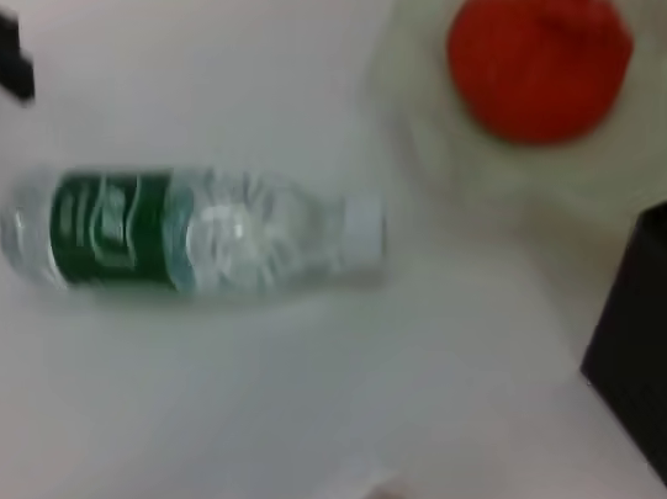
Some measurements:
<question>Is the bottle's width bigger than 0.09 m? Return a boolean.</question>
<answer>False</answer>
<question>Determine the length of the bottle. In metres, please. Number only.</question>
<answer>0.180</answer>
